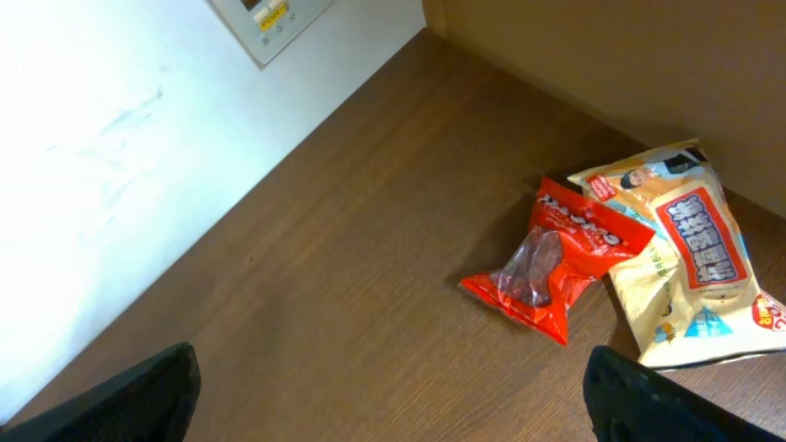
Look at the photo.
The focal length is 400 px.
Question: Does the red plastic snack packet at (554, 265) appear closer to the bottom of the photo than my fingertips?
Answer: no

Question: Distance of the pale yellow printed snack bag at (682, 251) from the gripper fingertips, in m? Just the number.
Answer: 0.362

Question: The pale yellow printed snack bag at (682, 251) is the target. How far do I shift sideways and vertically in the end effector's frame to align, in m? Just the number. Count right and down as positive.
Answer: (0.257, 0.099)

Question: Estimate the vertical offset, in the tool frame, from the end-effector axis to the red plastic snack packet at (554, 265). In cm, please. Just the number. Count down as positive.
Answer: 11.6

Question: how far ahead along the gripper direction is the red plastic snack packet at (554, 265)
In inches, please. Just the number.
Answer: 9.4

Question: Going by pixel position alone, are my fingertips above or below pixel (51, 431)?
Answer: above

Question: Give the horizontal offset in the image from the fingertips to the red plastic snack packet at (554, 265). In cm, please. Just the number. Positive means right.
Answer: 14.8

